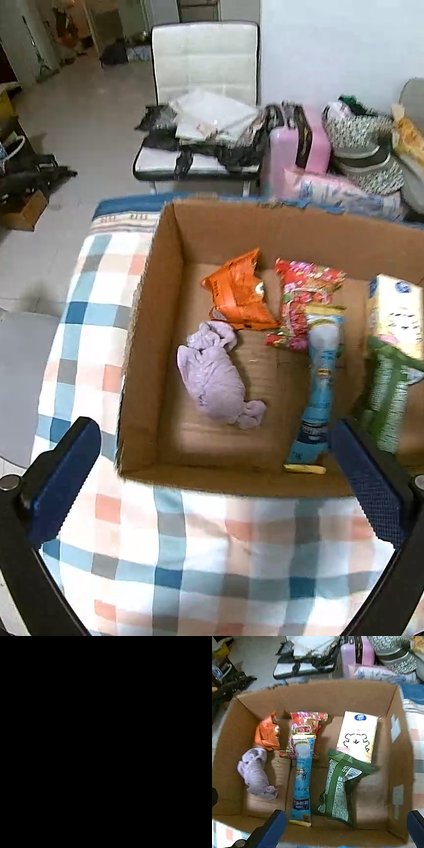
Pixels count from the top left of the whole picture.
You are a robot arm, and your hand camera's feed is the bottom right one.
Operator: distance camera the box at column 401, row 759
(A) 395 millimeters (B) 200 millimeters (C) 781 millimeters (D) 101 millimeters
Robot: (B)
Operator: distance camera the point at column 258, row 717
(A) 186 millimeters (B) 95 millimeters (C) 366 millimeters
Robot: (C)
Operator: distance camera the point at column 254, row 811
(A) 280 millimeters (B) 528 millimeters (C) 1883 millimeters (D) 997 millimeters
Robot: (A)
